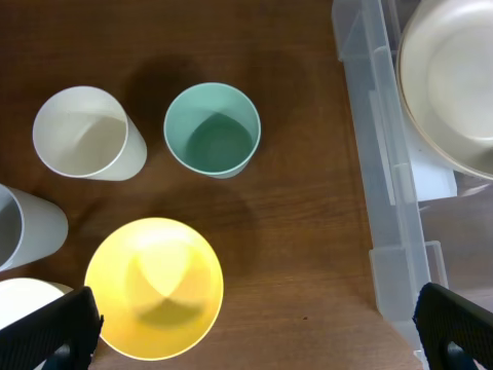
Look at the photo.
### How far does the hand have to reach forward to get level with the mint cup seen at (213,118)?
26.1 cm along the approach axis.

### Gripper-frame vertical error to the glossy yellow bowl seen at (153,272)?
The TCP, moving up or down in the tool frame to center on the glossy yellow bowl seen at (153,272), needs to go 15.1 cm down.

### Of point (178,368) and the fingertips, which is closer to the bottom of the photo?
Point (178,368) is nearer the bottom of the photo than the fingertips.

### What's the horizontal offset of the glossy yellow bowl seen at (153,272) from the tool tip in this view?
Roughly 10.7 cm to the left for the glossy yellow bowl.

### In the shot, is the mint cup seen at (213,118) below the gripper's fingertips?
No.

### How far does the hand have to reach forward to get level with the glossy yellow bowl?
Still 18.8 cm.

